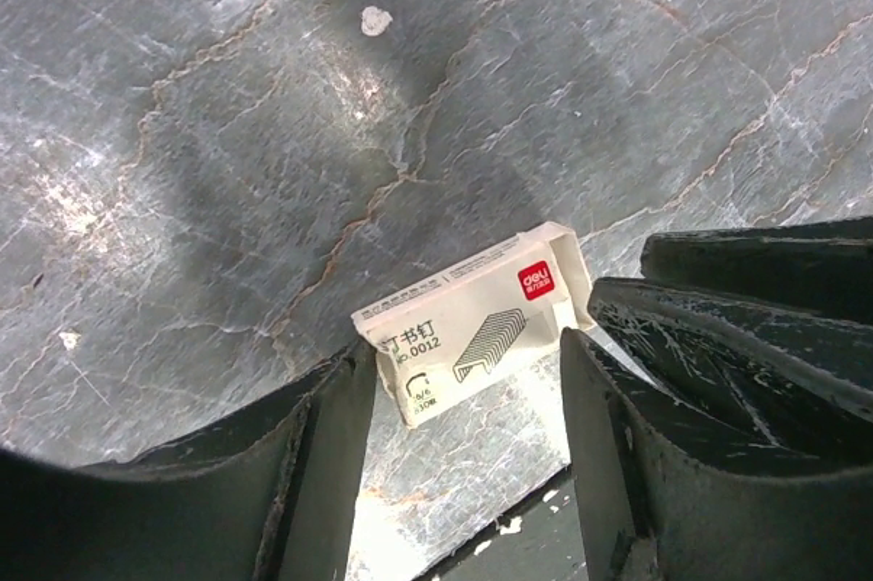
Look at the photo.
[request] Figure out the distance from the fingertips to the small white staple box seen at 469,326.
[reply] About 0.9 centimeters
